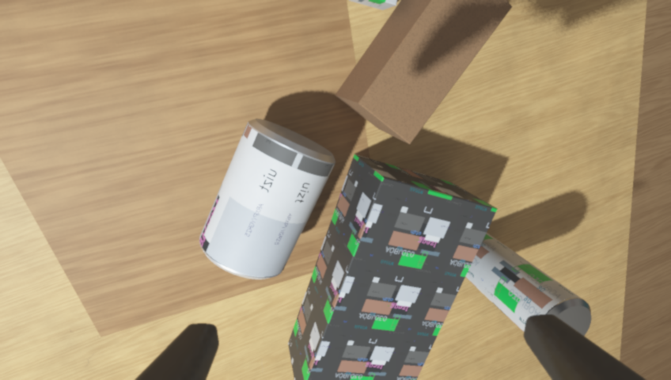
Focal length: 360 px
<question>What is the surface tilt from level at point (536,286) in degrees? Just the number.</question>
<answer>90</answer>
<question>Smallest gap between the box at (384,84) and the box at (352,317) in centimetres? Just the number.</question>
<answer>2.9</answer>
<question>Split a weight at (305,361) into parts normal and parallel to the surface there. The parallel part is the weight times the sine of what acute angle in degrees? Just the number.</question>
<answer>90</answer>
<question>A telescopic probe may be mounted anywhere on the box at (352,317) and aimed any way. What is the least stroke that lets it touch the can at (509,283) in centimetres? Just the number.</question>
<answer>3.4</answer>
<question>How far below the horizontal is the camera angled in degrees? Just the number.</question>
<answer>66</answer>
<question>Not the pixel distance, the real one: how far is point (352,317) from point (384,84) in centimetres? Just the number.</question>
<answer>19.3</answer>
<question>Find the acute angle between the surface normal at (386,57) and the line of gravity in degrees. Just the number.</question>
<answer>89</answer>
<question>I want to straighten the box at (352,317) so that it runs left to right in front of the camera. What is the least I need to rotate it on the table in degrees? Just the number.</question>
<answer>71</answer>
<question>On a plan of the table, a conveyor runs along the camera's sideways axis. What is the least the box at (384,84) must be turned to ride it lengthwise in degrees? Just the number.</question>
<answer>53</answer>
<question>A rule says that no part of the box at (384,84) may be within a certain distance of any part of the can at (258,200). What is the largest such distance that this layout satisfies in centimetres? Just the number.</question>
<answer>4.1</answer>
